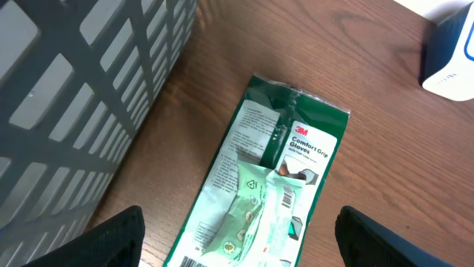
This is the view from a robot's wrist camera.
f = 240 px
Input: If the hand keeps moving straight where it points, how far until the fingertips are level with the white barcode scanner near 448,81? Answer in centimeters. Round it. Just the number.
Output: 29
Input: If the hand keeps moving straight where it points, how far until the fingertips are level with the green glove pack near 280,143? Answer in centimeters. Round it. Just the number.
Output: 19
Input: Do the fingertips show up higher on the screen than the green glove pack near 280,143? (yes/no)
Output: No
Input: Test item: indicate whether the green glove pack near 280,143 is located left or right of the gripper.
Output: right
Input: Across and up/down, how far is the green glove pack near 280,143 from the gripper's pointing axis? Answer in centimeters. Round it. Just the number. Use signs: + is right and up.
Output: (5, -7)
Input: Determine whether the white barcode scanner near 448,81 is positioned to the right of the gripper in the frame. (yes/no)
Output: Yes
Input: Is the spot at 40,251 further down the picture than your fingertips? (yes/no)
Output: Yes
